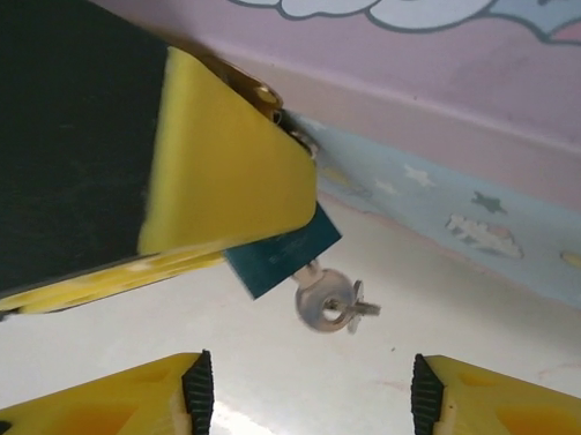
**Question:** Does the key at pixel column 329, row 300 sit beyond the 60mm mark from the camera?
**Answer:** Yes.

